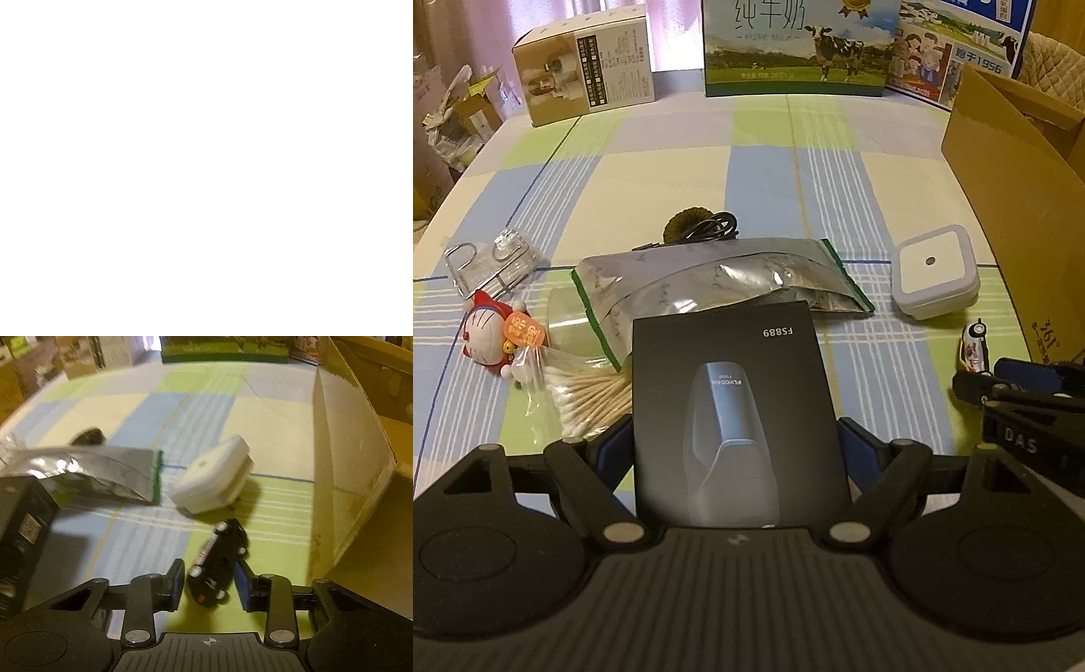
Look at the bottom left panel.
Is the brown cardboard box at (408,482) further away from the camera than the toy car at (218,561)?
no
Is the spot at pixel (375,490) farther from the camera than the spot at pixel (188,614), or is it the other way around? Tell me briefly.
The spot at pixel (188,614) is further.
Calculate the distance from the brown cardboard box at (408,482) to the spot at pixel (188,614). I need it in mm. A rough figure will do. Tell me briefly.
151 millimeters or so.
What's the camera depth reading for the spot at pixel (232,612) in mm? A rough figure will do. Tell me briefly.
About 157 millimeters.
What's the length of the vector from the spot at pixel (108,471) to the toy car at (218,561) in mm? A rough figure will do. Tell me briefly.
They're about 125 millimeters apart.
